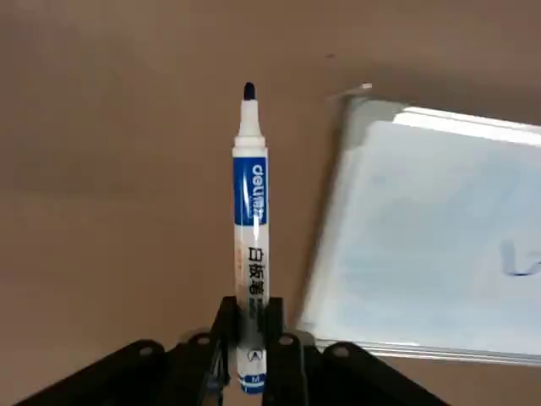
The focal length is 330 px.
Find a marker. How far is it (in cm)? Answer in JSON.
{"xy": [250, 178], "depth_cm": 12.9}
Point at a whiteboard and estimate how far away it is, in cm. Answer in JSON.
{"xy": [427, 268], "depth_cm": 35.7}
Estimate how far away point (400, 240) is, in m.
0.340
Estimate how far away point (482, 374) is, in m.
0.450
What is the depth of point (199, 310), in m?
0.379
